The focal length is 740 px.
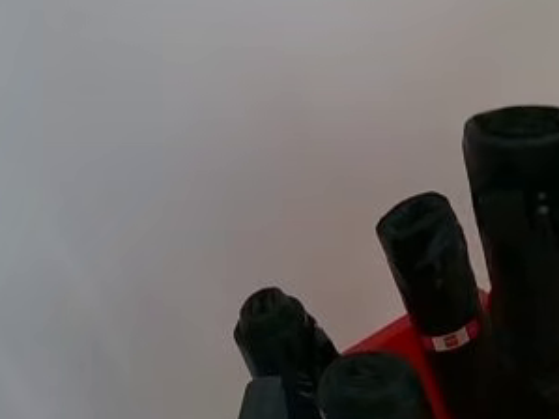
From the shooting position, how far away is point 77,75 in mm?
473

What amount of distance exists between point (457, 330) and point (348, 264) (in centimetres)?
17.1

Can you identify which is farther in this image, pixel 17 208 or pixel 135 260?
pixel 135 260

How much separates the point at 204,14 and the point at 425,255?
0.222 meters

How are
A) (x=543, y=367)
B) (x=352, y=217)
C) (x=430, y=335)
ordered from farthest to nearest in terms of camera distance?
(x=352, y=217), (x=430, y=335), (x=543, y=367)

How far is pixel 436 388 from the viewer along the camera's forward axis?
1.451 feet

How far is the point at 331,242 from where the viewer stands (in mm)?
562

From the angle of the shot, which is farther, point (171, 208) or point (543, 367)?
point (171, 208)

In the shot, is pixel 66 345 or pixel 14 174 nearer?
pixel 14 174

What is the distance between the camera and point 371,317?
592 millimetres

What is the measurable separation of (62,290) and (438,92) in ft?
0.986

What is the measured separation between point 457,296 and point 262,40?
22.2cm

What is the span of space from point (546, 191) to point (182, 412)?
36.0 centimetres

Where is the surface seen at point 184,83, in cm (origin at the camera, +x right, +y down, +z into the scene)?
(-6.1, -8.3, 49.5)

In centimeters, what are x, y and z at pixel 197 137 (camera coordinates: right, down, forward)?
(-5.3, -4.9, 50.7)

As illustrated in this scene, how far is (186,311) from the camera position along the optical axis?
1.759 ft

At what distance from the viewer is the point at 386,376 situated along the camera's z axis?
0.281 meters

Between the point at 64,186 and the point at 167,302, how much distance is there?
0.105 m

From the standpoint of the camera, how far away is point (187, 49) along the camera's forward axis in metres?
0.490

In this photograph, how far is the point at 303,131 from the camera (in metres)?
0.532

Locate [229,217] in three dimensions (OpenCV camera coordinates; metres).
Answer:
(-0.033, 0.005, 0.529)

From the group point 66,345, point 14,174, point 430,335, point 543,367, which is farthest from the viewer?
point 66,345

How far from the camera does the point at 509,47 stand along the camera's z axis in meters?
0.571
